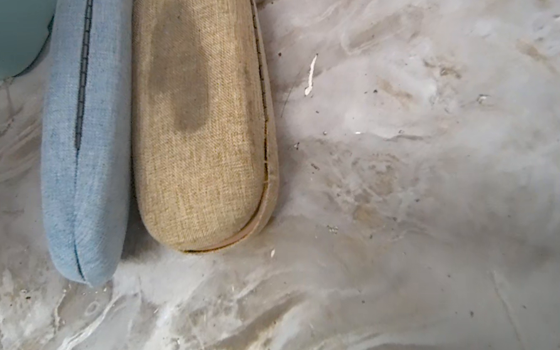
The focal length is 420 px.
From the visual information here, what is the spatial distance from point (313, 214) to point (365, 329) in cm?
4.6

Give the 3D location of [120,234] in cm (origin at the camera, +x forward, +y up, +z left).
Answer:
(17.9, -2.3, 6.6)

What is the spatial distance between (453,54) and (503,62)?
0.019 m

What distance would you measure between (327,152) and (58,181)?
115mm

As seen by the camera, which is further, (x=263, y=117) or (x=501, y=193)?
(x=263, y=117)

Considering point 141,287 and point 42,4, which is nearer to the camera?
point 141,287

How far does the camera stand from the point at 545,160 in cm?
14.8

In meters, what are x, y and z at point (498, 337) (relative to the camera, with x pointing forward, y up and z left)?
(0.143, -0.050, -0.073)

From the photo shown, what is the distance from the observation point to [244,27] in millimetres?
180

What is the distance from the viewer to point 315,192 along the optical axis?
18.0 cm

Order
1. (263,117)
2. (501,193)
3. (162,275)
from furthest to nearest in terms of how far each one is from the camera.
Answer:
(162,275)
(263,117)
(501,193)

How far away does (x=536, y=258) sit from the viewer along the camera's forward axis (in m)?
0.143

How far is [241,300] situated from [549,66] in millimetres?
149

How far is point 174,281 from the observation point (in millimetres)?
198

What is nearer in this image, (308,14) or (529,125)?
(529,125)

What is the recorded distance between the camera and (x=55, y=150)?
18.2 cm

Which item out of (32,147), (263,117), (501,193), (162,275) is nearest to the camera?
(501,193)

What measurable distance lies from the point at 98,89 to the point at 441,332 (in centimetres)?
15.9

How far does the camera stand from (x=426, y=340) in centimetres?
15.2

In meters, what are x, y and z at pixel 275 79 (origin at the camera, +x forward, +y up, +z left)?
(0.200, 0.043, 0.002)

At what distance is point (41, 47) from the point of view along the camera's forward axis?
272mm

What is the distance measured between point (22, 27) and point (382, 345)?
0.855 ft

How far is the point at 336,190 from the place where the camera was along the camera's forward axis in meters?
0.176
